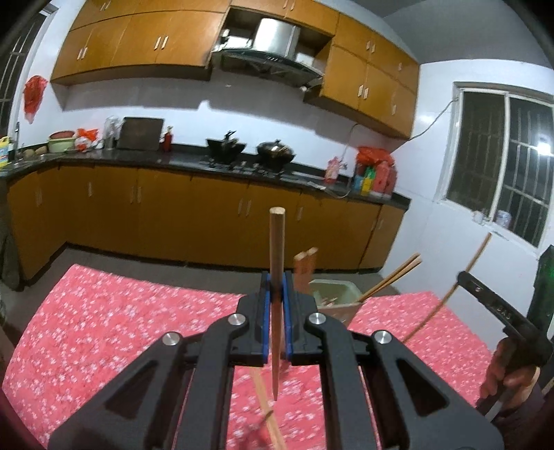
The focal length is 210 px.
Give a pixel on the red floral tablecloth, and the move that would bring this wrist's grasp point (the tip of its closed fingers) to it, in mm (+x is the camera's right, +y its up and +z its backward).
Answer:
[121,312], offset (-309, -137, -184)

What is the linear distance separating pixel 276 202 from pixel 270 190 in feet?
0.318

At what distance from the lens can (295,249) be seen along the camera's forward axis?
5.495ft

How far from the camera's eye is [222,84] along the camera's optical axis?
1535mm

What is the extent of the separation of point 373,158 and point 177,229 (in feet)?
6.243

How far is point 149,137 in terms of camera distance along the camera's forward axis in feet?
4.901

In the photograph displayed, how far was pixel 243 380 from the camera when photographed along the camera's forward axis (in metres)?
0.277

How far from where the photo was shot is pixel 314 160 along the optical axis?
202.6cm

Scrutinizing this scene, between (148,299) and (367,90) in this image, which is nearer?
(148,299)

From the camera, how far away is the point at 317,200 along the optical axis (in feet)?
5.098

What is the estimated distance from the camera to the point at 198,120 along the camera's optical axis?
5.282ft

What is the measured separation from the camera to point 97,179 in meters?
1.056

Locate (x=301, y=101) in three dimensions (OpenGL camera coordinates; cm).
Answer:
(23.5, 117.5, -176.8)

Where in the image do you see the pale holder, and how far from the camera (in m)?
[334,294], 0.367 m

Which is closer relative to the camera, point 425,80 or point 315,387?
point 315,387

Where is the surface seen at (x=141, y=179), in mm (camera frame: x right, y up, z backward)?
(-876, 304, -1164)

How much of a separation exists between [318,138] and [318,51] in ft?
3.048

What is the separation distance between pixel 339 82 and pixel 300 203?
1101 mm

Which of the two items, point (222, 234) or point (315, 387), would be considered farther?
point (222, 234)
